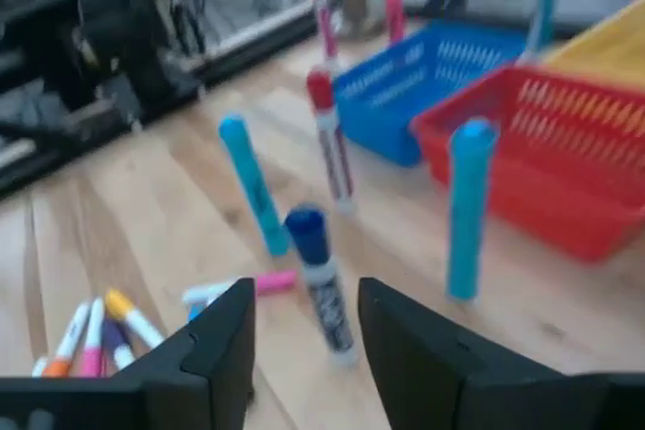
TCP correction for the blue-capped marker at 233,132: Left by 3.2 cm, up by 2.1 cm
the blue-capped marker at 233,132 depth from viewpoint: 24.4 cm
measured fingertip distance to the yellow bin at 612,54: 39.8 cm
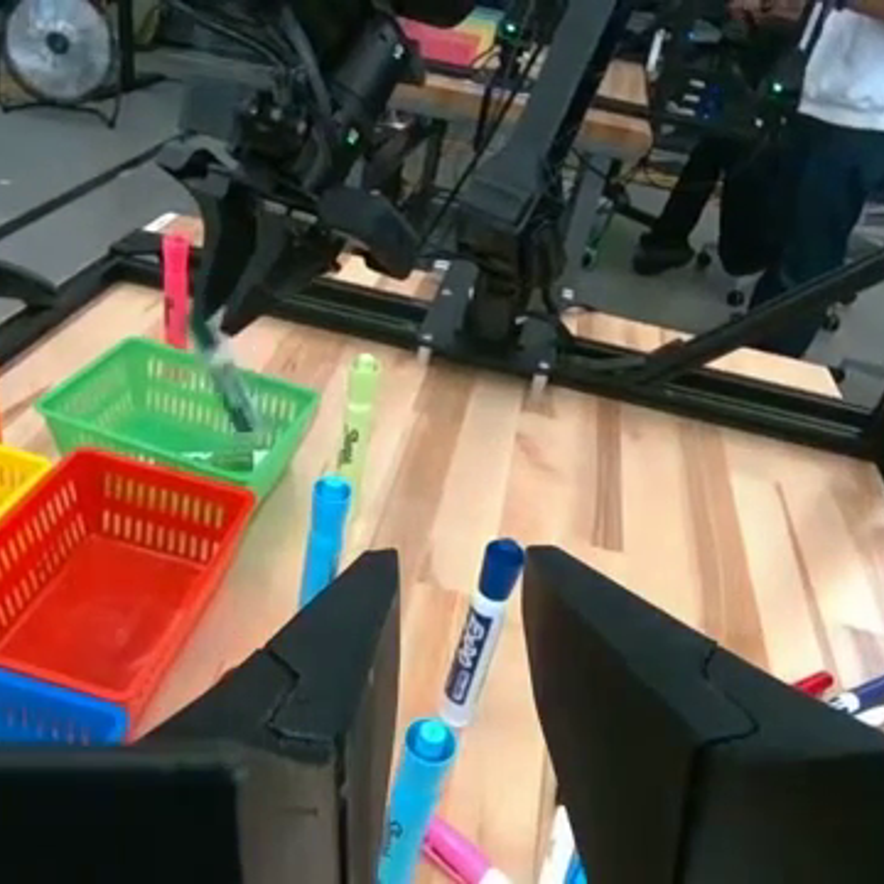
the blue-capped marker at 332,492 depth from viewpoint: 37.0 cm
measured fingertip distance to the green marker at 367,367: 36.6 cm
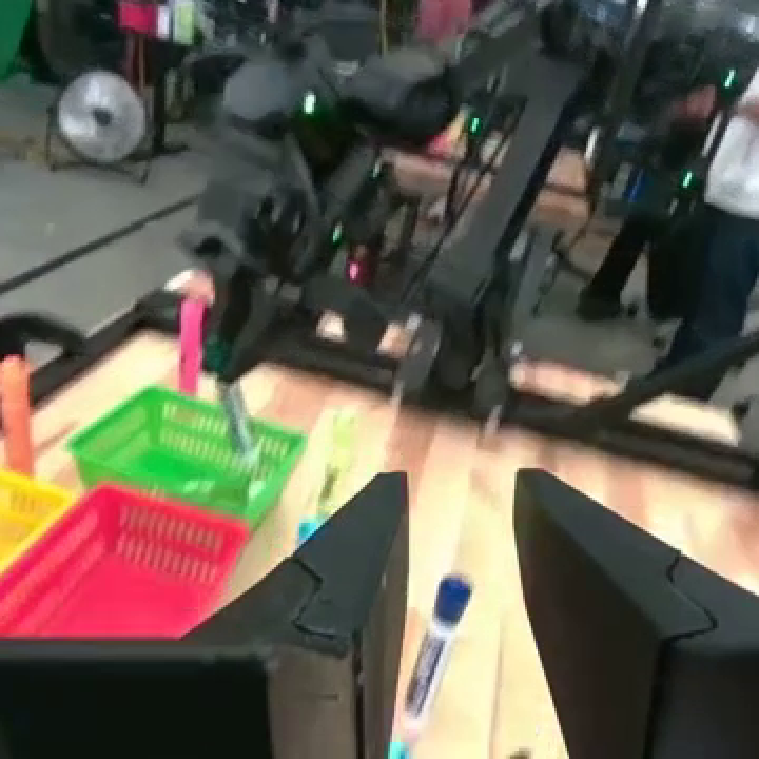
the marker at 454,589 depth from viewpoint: 35.6 cm
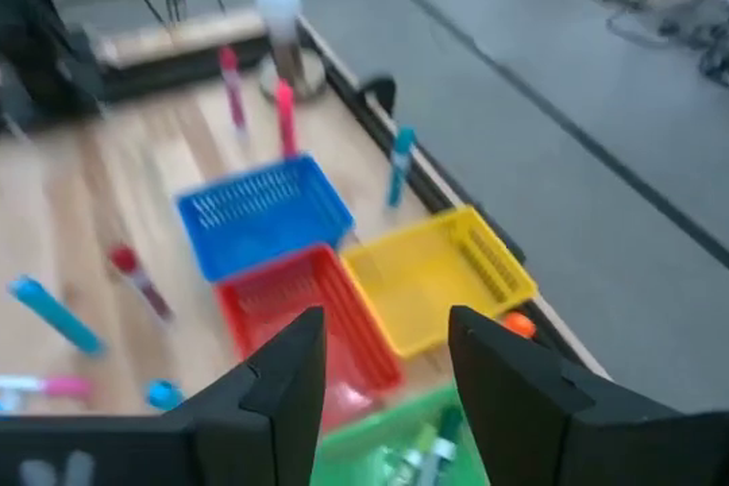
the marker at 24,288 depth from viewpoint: 31.0 cm
